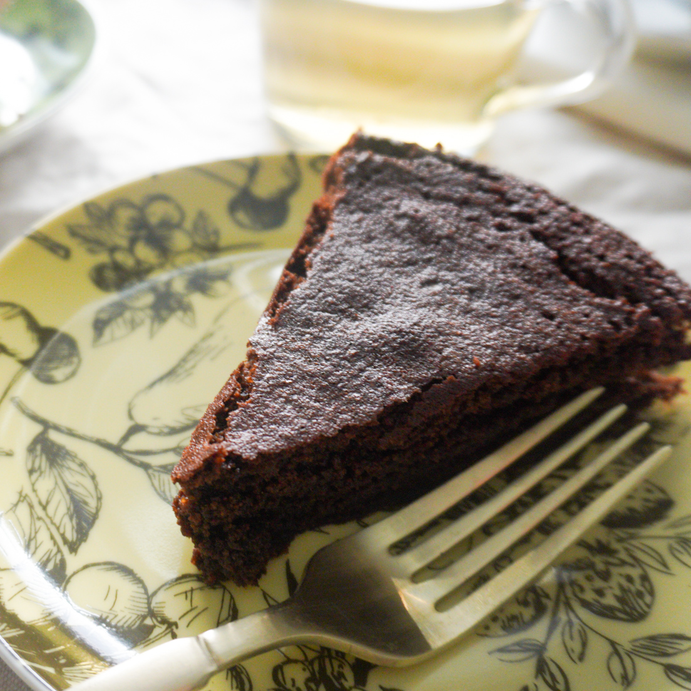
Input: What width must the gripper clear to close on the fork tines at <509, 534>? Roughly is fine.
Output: 0.02 m.
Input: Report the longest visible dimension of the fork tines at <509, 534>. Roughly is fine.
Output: 0.05 m.
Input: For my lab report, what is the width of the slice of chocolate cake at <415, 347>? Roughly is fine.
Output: 0.06 m.
